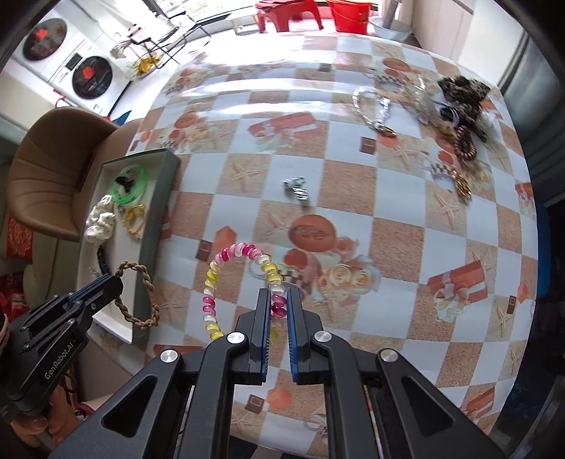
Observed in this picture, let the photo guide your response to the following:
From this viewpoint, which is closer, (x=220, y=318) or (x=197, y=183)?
(x=220, y=318)

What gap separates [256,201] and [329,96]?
0.20 meters

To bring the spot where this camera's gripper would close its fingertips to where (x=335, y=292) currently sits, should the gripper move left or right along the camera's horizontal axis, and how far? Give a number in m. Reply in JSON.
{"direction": "right", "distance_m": 0.062}

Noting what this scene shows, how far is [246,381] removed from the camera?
0.07 metres

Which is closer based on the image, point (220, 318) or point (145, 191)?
point (220, 318)

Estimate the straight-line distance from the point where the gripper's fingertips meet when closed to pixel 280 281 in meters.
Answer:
0.01

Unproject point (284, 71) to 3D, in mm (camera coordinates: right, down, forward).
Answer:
(13, -295, 293)

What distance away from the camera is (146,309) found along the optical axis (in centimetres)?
26.3

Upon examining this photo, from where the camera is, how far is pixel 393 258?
0.21 m

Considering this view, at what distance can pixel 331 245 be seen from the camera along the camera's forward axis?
0.761ft

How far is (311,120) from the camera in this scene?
26.5 centimetres

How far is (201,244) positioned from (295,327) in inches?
8.38

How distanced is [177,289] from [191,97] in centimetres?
35.4

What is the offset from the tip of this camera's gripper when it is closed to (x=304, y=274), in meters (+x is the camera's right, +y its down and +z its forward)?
(0.029, -0.001, 0.104)

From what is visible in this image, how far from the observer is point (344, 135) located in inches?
9.87

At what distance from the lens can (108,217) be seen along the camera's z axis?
0.30m

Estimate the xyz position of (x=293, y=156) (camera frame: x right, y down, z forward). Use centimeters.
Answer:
(2.1, -10.7, 26.1)

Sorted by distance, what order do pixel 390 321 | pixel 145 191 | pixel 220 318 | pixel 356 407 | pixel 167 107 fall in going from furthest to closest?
pixel 167 107, pixel 145 191, pixel 220 318, pixel 390 321, pixel 356 407

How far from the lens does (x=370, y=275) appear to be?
217 millimetres

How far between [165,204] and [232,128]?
152mm

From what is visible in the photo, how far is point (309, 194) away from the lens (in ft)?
0.81

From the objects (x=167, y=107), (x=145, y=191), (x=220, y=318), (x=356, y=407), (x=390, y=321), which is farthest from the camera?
(x=167, y=107)

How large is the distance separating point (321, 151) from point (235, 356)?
25.0 centimetres

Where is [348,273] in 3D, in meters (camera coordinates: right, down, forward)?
(0.076, 0.035, 0.223)

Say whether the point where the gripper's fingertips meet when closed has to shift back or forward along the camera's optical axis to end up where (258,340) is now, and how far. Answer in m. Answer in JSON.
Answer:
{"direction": "back", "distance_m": 0.052}

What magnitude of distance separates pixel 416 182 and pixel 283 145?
0.18 meters
